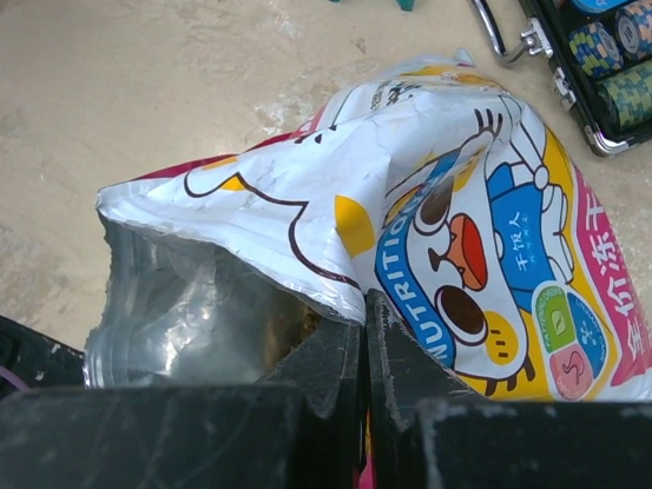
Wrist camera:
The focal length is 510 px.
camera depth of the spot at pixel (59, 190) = 52 cm
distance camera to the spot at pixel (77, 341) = 51 cm
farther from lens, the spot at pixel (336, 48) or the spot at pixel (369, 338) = the spot at pixel (336, 48)
